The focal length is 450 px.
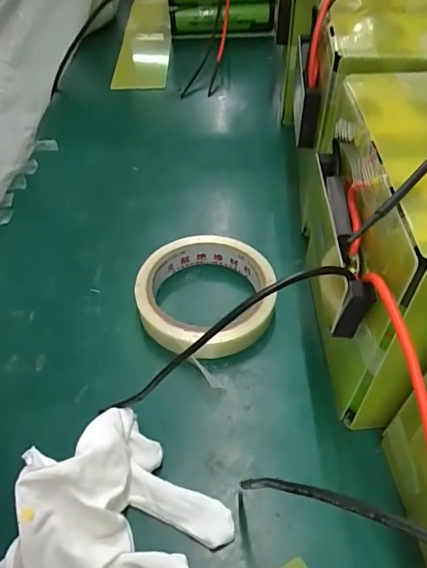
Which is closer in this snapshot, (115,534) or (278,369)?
(115,534)

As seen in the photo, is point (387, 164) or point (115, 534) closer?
point (387, 164)

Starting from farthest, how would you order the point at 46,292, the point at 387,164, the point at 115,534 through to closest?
the point at 46,292 > the point at 115,534 > the point at 387,164

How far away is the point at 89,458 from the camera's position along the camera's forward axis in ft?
0.70

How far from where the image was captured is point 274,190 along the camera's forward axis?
1.487 ft

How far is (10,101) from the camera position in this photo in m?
0.60

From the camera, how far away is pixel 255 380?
0.963ft

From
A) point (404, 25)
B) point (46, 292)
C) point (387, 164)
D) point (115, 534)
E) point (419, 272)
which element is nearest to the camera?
point (419, 272)

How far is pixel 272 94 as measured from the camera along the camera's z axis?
0.52 m

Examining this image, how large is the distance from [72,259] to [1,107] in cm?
34.6

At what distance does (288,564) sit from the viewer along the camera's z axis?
0.718ft

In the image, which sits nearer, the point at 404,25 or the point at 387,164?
the point at 387,164

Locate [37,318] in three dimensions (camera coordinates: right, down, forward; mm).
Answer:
(-128, 26, 324)

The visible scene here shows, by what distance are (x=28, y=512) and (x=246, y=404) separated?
0.14 metres

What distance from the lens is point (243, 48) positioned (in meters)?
0.64

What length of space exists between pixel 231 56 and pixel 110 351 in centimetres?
48.5

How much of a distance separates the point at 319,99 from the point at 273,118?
19.7cm

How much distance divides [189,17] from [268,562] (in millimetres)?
638

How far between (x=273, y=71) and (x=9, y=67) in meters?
0.33

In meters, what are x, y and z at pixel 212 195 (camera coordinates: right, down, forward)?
(-0.001, -0.092, 0.474)

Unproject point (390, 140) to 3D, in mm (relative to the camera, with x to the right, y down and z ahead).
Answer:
(79, -64, 206)

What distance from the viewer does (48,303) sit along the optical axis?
1.085 feet

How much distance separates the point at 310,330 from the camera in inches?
12.41
